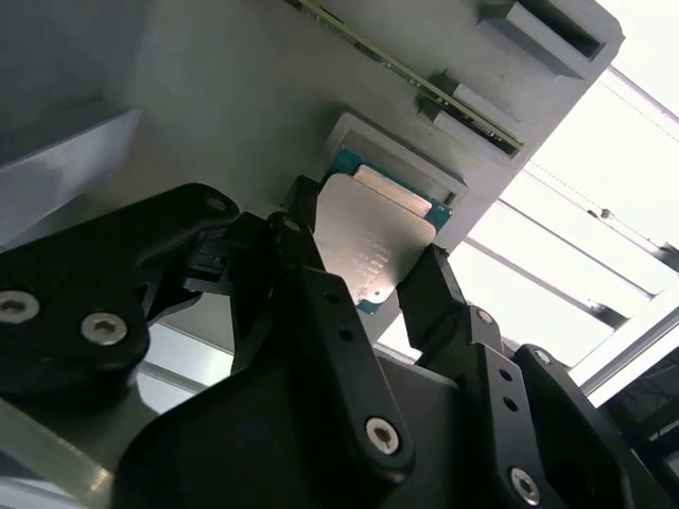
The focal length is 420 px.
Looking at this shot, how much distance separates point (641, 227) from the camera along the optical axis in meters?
0.191

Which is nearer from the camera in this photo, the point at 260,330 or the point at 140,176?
the point at 260,330

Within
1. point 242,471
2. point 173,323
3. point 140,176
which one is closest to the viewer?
point 242,471

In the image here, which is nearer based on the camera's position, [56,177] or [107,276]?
[107,276]

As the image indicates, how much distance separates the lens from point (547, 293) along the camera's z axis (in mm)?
208

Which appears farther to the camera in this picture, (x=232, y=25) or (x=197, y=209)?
(x=232, y=25)

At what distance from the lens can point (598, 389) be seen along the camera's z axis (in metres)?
0.238

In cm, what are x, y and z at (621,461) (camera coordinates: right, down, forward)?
(5.7, 4.2, 8.4)

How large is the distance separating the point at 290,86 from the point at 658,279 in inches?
7.72

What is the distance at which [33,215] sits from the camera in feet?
0.406

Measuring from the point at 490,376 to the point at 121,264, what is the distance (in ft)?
0.252

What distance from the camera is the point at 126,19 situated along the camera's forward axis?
0.477 feet

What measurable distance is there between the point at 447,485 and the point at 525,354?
0.182 ft

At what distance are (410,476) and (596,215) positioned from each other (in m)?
0.171

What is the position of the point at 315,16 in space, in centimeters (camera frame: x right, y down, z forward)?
(-0.8, -8.0, 14.2)

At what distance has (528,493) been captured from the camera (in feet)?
0.212

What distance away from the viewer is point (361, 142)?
154mm

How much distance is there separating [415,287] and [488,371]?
5.7 cm

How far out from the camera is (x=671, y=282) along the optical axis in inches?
8.02

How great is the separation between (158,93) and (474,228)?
5.62 inches

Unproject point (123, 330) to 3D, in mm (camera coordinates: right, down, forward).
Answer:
(-33, 12, 64)

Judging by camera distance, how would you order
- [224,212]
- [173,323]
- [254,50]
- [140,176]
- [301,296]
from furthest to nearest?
[173,323], [140,176], [254,50], [224,212], [301,296]

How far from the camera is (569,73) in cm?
13.7
